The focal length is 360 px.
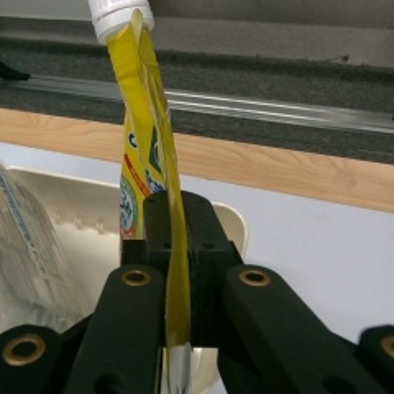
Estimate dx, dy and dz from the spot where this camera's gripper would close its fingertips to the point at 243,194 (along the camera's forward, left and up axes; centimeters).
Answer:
(28.0, -5.7, 0.9)

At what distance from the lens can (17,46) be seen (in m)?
1.47

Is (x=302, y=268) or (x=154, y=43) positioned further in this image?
(x=154, y=43)

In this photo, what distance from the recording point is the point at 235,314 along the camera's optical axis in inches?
2.66

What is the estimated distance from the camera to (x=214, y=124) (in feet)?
4.02

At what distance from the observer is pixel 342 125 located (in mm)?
1199

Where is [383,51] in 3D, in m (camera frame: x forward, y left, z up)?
(1.348, -0.639, 0.507)

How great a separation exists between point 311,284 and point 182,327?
0.29 metres

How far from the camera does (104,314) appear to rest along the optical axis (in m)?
0.06

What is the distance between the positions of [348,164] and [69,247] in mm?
324

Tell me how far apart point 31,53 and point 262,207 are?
4.791 feet

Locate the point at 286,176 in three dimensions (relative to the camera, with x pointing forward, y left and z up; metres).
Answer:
(0.428, -0.100, 0.024)

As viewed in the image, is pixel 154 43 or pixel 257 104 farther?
pixel 154 43

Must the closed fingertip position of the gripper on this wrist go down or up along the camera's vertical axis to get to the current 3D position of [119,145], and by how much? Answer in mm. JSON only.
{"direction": "up", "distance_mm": 73}

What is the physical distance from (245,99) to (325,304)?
1.01 m

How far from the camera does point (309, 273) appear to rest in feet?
1.16

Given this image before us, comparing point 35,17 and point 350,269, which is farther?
point 35,17

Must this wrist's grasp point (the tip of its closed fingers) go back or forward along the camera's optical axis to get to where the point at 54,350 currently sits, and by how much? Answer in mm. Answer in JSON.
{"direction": "back", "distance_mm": 59}

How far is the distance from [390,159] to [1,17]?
161.0 cm

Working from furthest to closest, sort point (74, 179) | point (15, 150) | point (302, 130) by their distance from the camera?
point (302, 130), point (15, 150), point (74, 179)

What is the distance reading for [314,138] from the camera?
118.7 cm

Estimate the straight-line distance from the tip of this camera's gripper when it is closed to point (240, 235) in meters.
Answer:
0.17

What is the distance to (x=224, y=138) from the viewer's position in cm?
119.8

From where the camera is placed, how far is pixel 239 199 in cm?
39.0

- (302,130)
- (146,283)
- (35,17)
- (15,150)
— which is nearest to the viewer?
(146,283)

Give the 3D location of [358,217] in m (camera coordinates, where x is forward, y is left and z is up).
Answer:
(0.379, -0.157, -0.020)

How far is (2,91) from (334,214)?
4.623 feet
